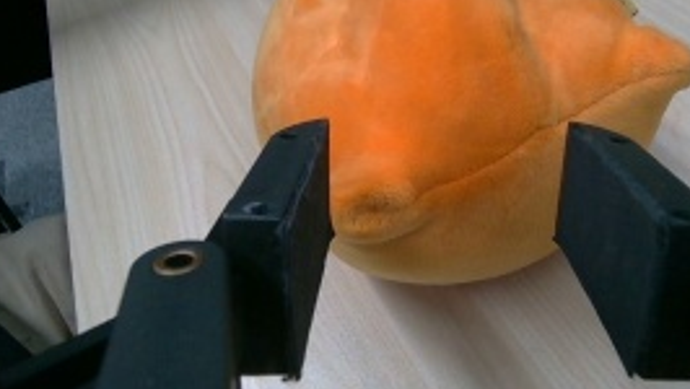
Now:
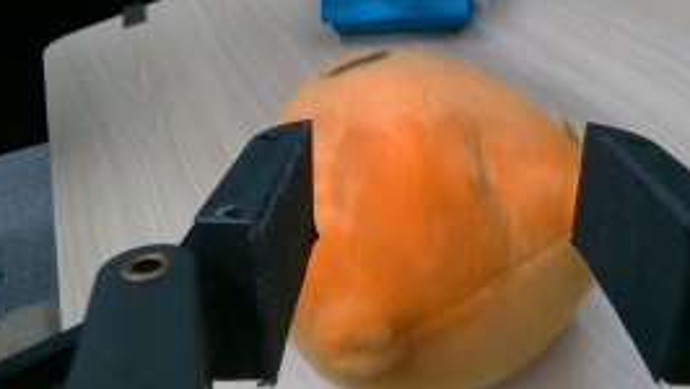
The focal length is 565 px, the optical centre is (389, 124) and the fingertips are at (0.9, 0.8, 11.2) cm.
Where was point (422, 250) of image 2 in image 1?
[449, 99]
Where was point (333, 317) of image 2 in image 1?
[346, 175]
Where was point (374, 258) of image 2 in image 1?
[393, 109]
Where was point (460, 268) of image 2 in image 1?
[493, 121]
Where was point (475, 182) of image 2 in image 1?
[511, 26]
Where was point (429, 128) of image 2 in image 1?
out of view
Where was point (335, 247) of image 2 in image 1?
[349, 102]
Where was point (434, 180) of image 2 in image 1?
[463, 20]
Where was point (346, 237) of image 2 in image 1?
[360, 89]
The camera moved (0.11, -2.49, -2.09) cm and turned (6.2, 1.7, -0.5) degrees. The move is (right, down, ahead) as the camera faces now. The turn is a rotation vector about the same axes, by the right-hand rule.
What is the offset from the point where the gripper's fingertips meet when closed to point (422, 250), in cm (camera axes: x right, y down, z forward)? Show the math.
Match in image 1: (449, 99)
Lens distortion: small
With the camera's turn undone = (449, 99) rotated by (-6.2, -1.7, 0.5) degrees = (432, 161)
Shift in y = 161 - 250 = -89 px
Pixels from centre = 161 - 124 = 37 px
Depth = (focal length · move down - pixels from centre · move ahead) / shift = (565 · (-2.49) - 37 · (-2.09)) / (-89) = (-1406.85 - (-77.33)) / (-89) = -1329.52 / (-89) = 14.9 cm
Right of the camera = (x - centre x) · depth / focal length = (422 - 389) · 14.9 / 565 = 0.9 cm
Down from the camera = (y - centre y) · depth / focal length = (250 - 124) · 14.9 / 565 = 3.3 cm
Offset = (right, down, depth) - fingertips = (0.9, 3.3, 14.9) - (0.9, 0.8, 11.2) = (0.0, 2.5, 3.7) cm
Between the fingers? no
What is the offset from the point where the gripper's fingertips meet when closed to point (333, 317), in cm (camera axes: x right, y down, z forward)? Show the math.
Match in image 1: (346, 175)
Lens distortion: small
With the camera's turn undone = (346, 175) rotated by (-6.2, -1.7, 0.5) degrees = (328, 237)
Shift in y = 237 - 317 = -80 px
Pixels from centre = 237 - 124 = 113 px
Depth = (focal length · move down - pixels from centre · move ahead) / shift = (565 · (-2.49) - 113 · (-2.09)) / (-80) = (-1406.85 - (-236.17)) / (-80) = -1170.68 / (-80) = 14.6 cm
Right of the camera = (x - centre x) · depth / focal length = (333 - 389) · 14.6 / 565 = -1.4 cm
Down from the camera = (y - centre y) · depth / focal length = (317 - 124) · 14.6 / 565 = 5.0 cm
Offset = (right, down, depth) - fingertips = (-1.4, 5.0, 14.6) - (0.9, 0.8, 11.2) = (-2.3, 4.2, 3.4) cm
Between the fingers? no
